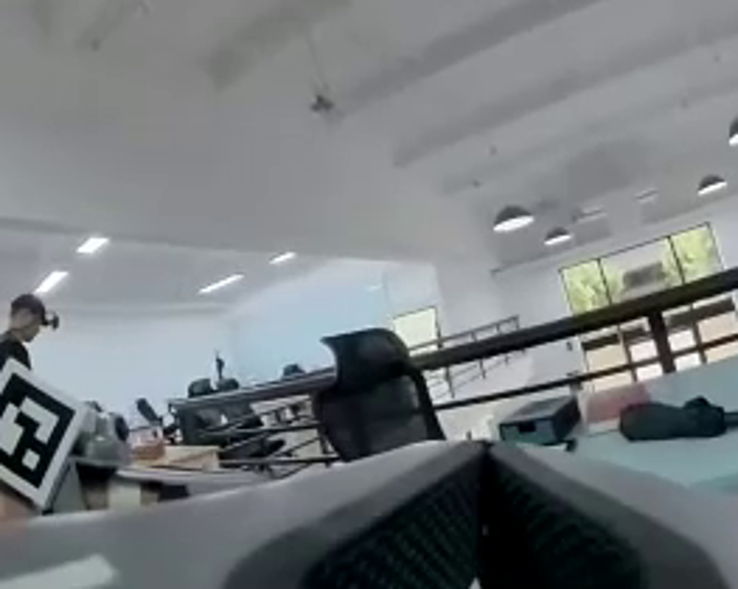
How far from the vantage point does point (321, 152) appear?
4803mm

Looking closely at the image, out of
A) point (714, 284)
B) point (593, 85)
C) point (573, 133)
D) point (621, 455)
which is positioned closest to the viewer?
point (621, 455)

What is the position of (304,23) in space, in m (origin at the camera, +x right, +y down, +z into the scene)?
(-0.607, -2.088, 3.014)

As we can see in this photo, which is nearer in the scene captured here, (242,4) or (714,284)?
(714,284)

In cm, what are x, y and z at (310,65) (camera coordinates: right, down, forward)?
(-62.3, -206.0, 363.7)

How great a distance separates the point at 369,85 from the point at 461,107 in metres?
1.306

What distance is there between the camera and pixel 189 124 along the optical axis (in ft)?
12.044

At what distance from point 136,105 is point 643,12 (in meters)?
4.880

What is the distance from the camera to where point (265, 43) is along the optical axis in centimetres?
322.2

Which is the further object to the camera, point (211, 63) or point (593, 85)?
point (593, 85)

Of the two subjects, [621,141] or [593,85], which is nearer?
[593,85]

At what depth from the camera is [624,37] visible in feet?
11.505

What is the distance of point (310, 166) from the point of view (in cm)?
474.6

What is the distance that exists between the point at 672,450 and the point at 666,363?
770 mm

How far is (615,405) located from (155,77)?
4023 mm

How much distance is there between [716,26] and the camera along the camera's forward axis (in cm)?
314.2

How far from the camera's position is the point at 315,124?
4.640 m

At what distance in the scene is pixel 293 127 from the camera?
176.51 inches

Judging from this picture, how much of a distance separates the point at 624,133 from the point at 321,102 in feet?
15.640

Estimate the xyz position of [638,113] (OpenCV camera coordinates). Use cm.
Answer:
(373.6, -256.6, 480.3)

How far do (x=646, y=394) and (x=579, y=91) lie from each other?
4642 mm

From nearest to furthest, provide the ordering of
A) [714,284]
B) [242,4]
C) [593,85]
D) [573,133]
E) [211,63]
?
[714,284], [242,4], [211,63], [593,85], [573,133]

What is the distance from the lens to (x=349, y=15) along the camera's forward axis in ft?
10.214
